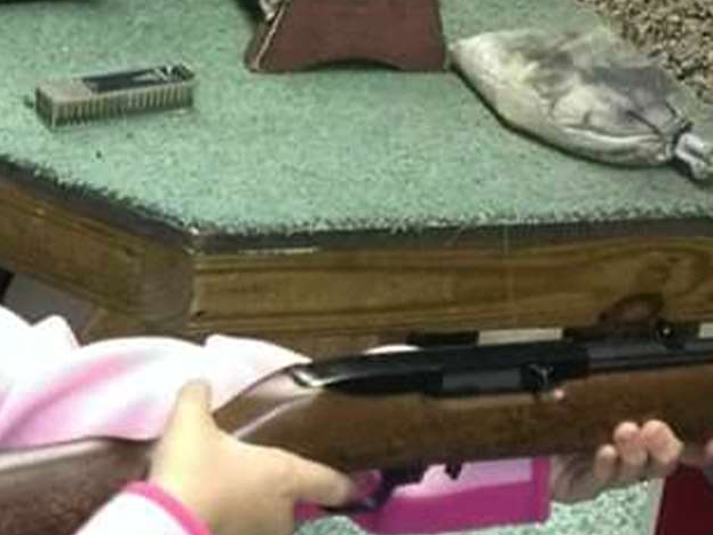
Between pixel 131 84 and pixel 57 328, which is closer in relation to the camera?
pixel 57 328

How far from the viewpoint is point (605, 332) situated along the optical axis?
7.80 ft

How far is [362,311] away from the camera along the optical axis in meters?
2.48

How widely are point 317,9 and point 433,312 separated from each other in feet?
1.76

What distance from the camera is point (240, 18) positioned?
3.06m

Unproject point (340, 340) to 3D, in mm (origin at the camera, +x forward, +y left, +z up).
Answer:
(2478, 20, -87)

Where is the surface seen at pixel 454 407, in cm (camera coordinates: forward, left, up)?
(166, -8, -11)

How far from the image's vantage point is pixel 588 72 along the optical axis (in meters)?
2.75

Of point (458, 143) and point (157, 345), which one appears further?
point (458, 143)

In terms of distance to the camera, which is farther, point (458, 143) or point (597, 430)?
point (458, 143)

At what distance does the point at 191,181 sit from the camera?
2.45 metres

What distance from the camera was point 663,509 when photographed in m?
1.86

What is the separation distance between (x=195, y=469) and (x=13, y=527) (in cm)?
13

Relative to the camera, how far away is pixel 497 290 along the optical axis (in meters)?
2.51

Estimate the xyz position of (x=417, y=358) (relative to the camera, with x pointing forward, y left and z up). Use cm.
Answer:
(165, -5, -7)

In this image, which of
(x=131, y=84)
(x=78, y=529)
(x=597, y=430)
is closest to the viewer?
(x=78, y=529)

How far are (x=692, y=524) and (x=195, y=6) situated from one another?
4.83 feet

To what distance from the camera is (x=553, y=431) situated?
1682 mm

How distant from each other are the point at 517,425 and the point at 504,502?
0.22 m

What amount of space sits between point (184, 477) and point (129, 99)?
1278mm

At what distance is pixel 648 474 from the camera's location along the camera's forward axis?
1.75 m

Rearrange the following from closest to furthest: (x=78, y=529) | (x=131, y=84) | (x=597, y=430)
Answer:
(x=78, y=529) → (x=597, y=430) → (x=131, y=84)

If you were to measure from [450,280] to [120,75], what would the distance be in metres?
0.52
